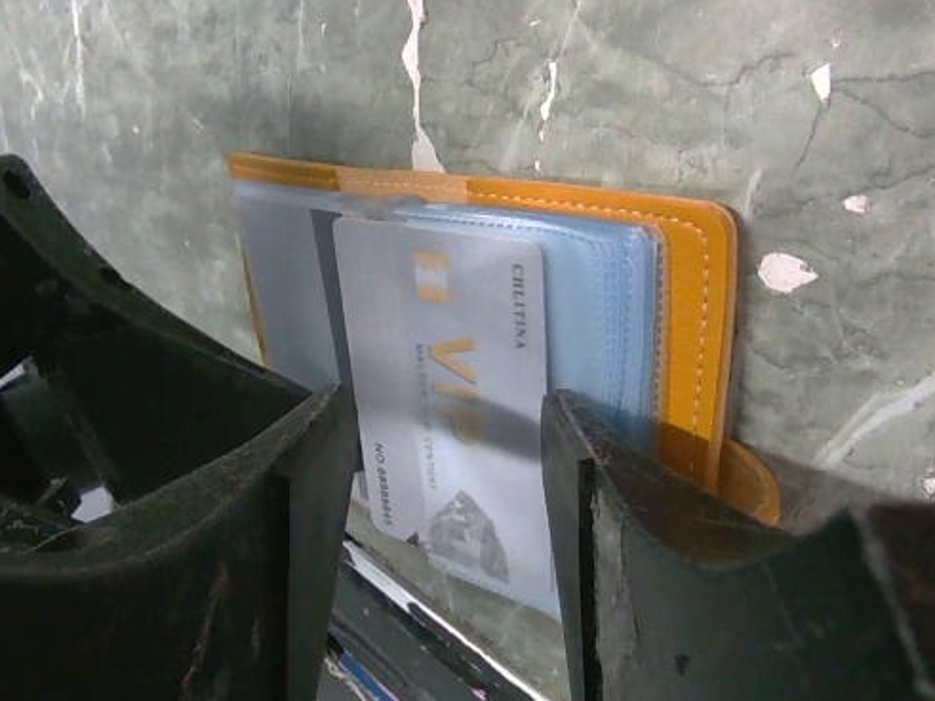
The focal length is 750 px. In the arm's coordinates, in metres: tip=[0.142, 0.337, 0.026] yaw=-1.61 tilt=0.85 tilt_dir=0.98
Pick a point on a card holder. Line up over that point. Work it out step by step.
Card holder: at (696, 326)
Where the gripper would land: (499, 377)
Gap right in the picture: about 0.039 m
Gap up in the picture: about 0.025 m
Picture right, in the arm's axes = (cos(yaw), sin(yaw)) = (cos(-1.61), sin(-1.61)) = (-0.039, -0.999)
Picture up, in the arm's axes = (-sin(yaw), cos(yaw)) = (0.999, -0.039)
Move = gap right * picture right + gap up * picture up = 0.039 * (-0.039, -0.999) + 0.025 * (0.999, -0.039) = (0.023, -0.040) m
New position = tip + move = (0.142, 0.337) + (0.023, -0.040) = (0.165, 0.297) m
Length of the move = sqrt(0.023^2 + (-0.040)^2) = 0.046 m
Already lined up (within 0.02 m)? 0.046 >= 0.02, so no
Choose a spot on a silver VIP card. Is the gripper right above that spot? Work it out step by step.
Silver VIP card: at (440, 303)
Where the gripper would land: (499, 377)
Gap right in the picture: about -0.016 m
Gap up in the picture: about 0.011 m
Picture right, in the arm's axes = (cos(yaw), sin(yaw)) = (cos(-1.61), sin(-1.61)) = (-0.039, -0.999)
Picture up, in the arm's axes = (-sin(yaw), cos(yaw)) = (0.999, -0.039)
Move = gap right * picture right + gap up * picture up = -0.016 * (-0.039, -0.999) + 0.011 * (0.999, -0.039) = (0.012, 0.016) m
New position = tip + move = (0.142, 0.337) + (0.012, 0.016) = (0.154, 0.353) m
Length of the move = sqrt(0.012^2 + 0.016^2) = 0.02000 m
Lined up (within 0.02 m)? 0.02000 >= 0.02, so no
